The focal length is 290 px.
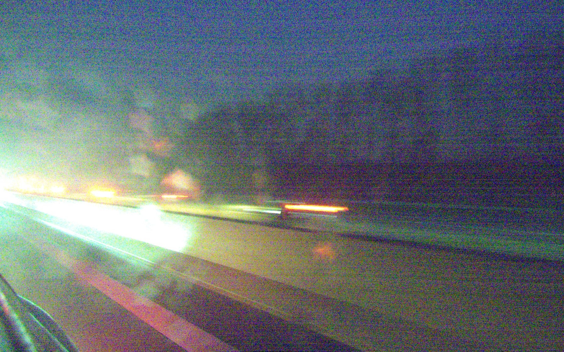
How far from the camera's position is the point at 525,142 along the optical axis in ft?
98.8

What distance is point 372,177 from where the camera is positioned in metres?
36.8

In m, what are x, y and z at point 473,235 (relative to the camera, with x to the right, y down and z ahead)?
(7.81, 2.35, 11.70)

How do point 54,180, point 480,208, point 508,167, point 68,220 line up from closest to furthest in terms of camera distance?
point 54,180
point 68,220
point 480,208
point 508,167

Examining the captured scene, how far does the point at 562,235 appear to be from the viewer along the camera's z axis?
12770 mm

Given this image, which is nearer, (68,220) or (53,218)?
(68,220)

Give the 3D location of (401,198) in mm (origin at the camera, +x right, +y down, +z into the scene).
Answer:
(13128, 2407, 31192)

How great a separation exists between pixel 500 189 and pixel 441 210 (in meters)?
5.85

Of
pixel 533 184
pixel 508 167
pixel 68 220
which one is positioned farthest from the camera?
pixel 508 167

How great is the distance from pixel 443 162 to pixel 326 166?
14.8m

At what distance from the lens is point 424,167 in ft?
112

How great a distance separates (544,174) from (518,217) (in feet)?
24.8

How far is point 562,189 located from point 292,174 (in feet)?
101

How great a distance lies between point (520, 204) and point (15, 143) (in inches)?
1240

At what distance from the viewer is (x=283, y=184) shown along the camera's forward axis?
45.2 m

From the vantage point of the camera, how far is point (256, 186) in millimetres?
47385

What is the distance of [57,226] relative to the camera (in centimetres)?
939

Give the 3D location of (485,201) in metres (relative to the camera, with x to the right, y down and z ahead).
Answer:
(18.58, 2.30, 26.22)

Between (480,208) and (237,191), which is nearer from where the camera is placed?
(480,208)

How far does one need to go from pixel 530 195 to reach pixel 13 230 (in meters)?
33.5

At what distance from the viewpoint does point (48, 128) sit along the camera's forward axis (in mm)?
1264

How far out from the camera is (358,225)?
1246cm

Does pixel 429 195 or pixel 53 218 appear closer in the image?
pixel 53 218
